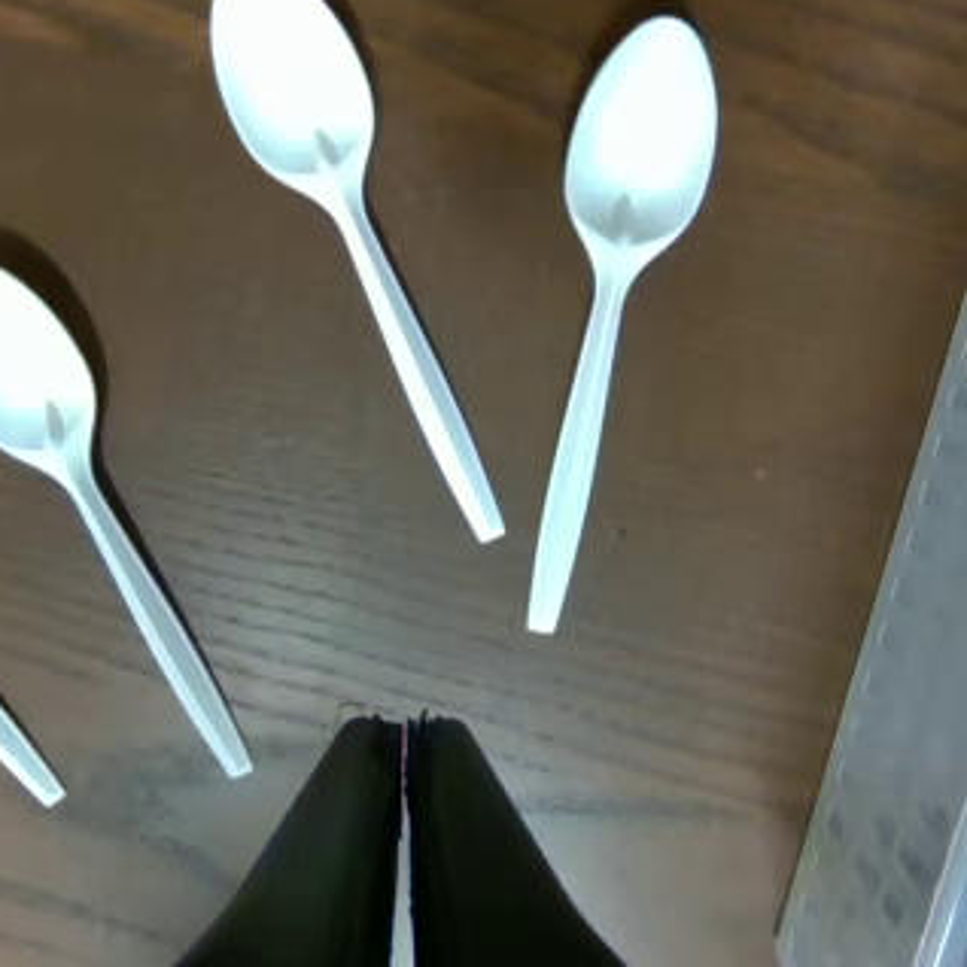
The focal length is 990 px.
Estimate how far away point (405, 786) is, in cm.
8.8
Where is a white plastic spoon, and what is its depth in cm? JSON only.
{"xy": [649, 110], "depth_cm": 25.3}
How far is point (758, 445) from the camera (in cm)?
27.6
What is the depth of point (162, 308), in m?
0.279
